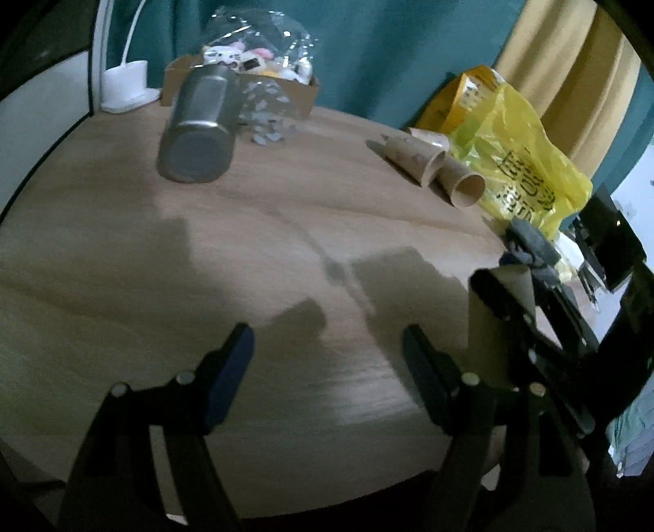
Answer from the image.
Need depth of point (199, 139) from the camera. Roughly is fine.
Answer:
17 cm.
Of point (360, 211) and point (402, 174), which has the smaller depth?
Answer:
Point (360, 211).
Give me the range from the camera to point (202, 318). Roughly is fine.
Answer:
14 cm.
Point (360, 211) is how far from point (479, 179)? Roughly is fine.
Answer:
24 cm.
how far point (202, 318) from point (172, 320)
Roughly is fine.
Answer:
2 cm.
camera to point (479, 179) distance pls
Roughly is fine.
Answer:
33 cm.
Tell which is farther away: point (172, 320) or point (530, 213).
Answer:
Point (530, 213).
What's the 3D distance point (199, 139) to point (402, 174)? Roughly is fine.
Answer:
30 cm.
